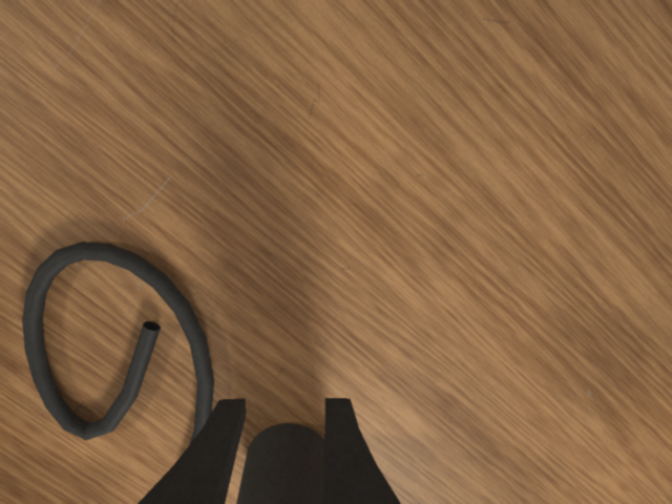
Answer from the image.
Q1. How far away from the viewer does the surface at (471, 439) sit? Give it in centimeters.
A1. 21.2 centimeters, roughly.

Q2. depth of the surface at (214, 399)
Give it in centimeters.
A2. The camera is 20.3 centimeters from the surface at (214, 399).

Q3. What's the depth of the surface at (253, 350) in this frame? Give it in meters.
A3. Somewhere near 0.197 meters.

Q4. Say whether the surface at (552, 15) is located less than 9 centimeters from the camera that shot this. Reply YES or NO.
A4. NO

